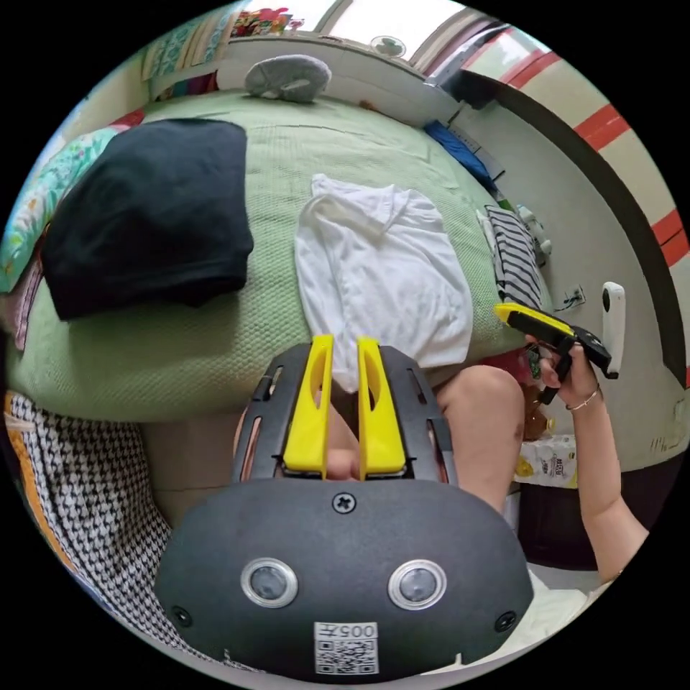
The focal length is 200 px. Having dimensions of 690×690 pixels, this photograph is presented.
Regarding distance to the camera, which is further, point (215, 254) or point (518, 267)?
point (518, 267)

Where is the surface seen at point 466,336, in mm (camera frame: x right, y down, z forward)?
(218, -24, 338)

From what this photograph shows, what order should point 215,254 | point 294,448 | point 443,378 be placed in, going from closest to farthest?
point 294,448 < point 215,254 < point 443,378

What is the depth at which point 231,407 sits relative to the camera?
238 millimetres

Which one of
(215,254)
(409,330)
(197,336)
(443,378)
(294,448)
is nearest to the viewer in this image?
(294,448)

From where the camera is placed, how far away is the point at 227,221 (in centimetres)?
17.3

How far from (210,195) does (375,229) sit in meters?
0.24

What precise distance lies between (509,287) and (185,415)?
697mm

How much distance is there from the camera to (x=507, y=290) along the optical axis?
399 millimetres

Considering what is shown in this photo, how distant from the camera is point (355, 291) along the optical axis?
261 millimetres

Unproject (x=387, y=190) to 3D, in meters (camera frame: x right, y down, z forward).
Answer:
(0.080, -0.328, 0.336)

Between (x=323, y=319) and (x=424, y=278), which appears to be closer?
(x=323, y=319)

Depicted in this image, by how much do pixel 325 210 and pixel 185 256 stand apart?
0.21 meters

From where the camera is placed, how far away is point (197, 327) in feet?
0.66

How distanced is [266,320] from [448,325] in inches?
11.17

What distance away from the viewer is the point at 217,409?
22.9cm

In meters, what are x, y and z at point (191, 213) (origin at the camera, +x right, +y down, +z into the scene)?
(-0.168, -0.144, 0.144)

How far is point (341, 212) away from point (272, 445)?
1.064 ft

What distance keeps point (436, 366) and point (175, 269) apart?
37.8 centimetres

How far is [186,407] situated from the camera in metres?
0.20

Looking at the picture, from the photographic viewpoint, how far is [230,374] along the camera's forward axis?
0.715 feet

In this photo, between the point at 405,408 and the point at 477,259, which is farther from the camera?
the point at 477,259

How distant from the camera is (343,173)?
0.34m
